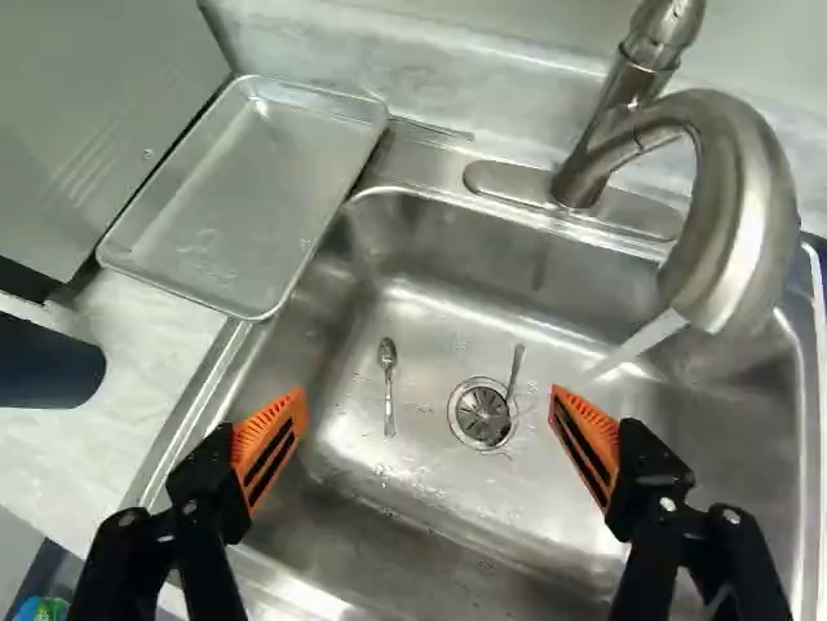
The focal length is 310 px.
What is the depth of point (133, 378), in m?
0.318
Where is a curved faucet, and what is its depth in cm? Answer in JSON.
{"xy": [748, 194], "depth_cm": 13.2}
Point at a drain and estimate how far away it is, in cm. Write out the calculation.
Location: (481, 414)
Edge pixels: (465, 382), (497, 446)
Span in pixels = √((497 − 465)² + (446 − 382)²) = 72 px
Real span ≈ 11.0 cm
Distance from the camera = focal length × real span ÷ span in pixels = 310 × 11.0 ÷ 72 = 47.4 cm
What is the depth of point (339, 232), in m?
0.376
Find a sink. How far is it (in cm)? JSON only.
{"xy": [427, 312], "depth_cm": 54.4}
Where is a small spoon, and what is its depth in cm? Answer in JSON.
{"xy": [389, 375], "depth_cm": 52.1}
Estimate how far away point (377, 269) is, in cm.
50.4
